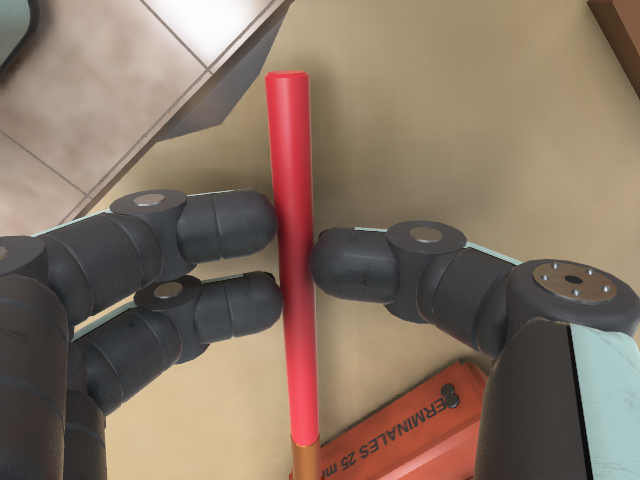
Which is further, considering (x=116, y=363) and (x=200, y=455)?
(x=200, y=455)

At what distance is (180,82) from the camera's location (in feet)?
2.859

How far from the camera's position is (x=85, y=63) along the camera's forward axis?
834mm

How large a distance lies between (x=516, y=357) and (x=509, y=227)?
117 mm

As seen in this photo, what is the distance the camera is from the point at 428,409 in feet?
0.687

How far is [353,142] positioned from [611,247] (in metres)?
0.138

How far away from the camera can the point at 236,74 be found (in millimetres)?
139

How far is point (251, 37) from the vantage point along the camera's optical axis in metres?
0.137

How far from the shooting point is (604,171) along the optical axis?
17.3cm

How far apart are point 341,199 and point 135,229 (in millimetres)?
84

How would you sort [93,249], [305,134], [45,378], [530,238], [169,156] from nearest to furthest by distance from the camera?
[45,378] < [93,249] < [305,134] < [169,156] < [530,238]

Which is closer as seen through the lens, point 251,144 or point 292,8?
point 292,8

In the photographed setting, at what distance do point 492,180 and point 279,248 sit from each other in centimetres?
9.6

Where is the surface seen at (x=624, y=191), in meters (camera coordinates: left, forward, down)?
(-0.134, 0.179, -0.021)

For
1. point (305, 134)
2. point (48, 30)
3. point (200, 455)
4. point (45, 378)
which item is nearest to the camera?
point (45, 378)

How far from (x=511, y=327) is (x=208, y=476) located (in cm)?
22.6

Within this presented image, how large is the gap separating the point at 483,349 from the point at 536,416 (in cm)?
4.1

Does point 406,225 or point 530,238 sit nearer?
point 406,225

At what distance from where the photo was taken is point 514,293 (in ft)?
0.305

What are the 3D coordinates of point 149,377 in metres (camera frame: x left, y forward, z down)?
(0.048, 0.115, 0.039)

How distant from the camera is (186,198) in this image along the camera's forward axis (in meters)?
0.117

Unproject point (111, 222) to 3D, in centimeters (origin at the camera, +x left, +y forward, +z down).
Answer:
(5.2, 10.2, -0.4)

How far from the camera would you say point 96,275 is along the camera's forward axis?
0.310ft
